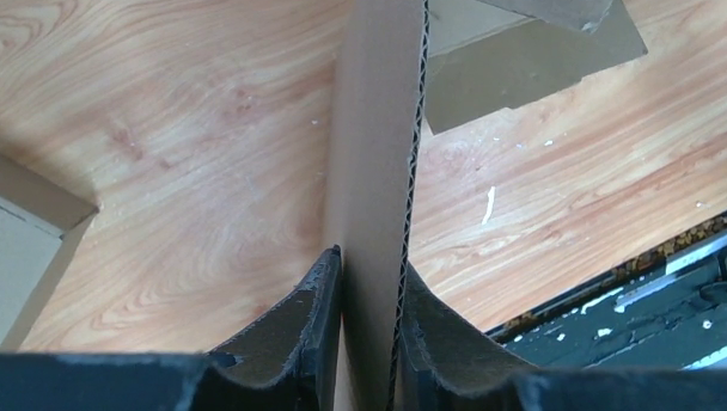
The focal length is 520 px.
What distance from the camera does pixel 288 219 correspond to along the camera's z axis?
414mm

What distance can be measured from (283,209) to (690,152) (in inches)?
14.10

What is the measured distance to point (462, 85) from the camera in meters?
0.395

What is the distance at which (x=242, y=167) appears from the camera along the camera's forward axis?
398 mm

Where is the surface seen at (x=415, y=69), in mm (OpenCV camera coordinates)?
(9, -22, 85)

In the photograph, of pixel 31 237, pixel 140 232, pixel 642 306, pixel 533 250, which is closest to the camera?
pixel 31 237

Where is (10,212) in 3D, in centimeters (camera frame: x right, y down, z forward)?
(-22.2, 0.4, 32.3)

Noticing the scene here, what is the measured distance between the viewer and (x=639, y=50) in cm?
41.2

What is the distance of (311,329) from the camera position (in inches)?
3.50

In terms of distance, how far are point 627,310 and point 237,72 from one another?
41.0 centimetres

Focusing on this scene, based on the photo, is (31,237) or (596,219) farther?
(596,219)

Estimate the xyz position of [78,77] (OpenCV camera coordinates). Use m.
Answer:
(-0.202, -0.091, 0.363)

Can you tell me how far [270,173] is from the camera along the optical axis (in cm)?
40.2

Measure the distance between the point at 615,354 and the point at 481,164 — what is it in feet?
0.785

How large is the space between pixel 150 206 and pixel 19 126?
0.342ft

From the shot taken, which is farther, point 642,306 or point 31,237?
point 642,306

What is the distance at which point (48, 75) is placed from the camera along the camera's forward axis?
1.181ft

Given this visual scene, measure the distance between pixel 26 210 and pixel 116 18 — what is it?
143 mm

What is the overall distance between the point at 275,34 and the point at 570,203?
0.283 metres

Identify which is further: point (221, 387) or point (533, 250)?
point (533, 250)

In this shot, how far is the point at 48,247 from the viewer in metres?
0.333

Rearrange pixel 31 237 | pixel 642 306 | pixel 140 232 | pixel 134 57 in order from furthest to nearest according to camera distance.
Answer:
1. pixel 642 306
2. pixel 140 232
3. pixel 134 57
4. pixel 31 237

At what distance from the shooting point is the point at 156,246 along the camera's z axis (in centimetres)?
40.5
